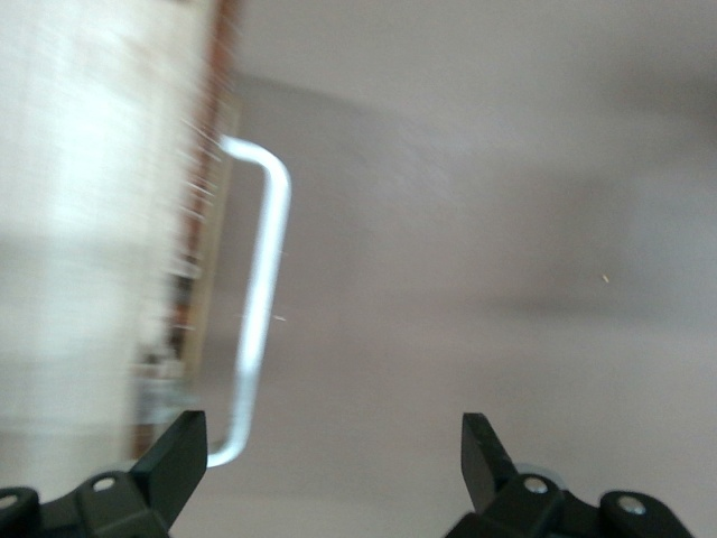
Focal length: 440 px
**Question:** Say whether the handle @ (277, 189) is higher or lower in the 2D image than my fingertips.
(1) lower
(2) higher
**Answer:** 2

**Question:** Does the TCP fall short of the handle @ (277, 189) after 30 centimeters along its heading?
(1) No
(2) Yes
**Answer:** 1

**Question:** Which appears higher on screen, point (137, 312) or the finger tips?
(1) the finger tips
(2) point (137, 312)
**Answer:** 2

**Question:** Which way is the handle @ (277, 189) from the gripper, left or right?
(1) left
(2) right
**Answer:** 1

